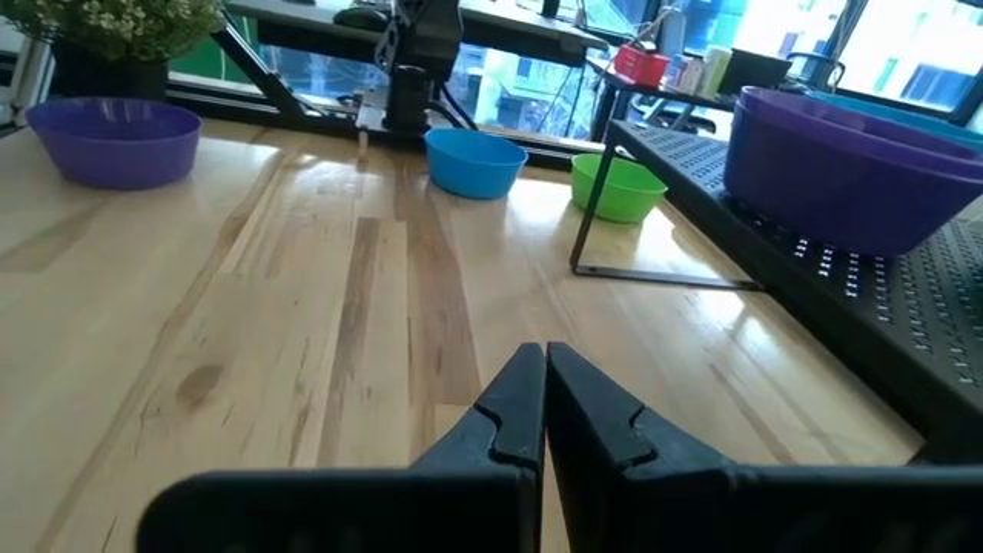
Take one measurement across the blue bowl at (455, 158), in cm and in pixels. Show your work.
Real size ≈ 10.1 cm
Opposite edges: (427, 156), (518, 171)
Size in the image = √((518 - 427)² + (171 - 156)²) = 92 px
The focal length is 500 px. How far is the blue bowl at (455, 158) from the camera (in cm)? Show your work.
Depth = focal length · real size / size in the image = 500 · 10.1 / 92 = 54.9 cm
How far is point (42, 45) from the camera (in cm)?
47.2
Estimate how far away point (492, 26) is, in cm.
107.3
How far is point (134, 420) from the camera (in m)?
0.235
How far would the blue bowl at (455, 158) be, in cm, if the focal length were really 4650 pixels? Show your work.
Depth = focal length · real size / size in the image = 4650 · 10.1 / 92 = 510.5 cm
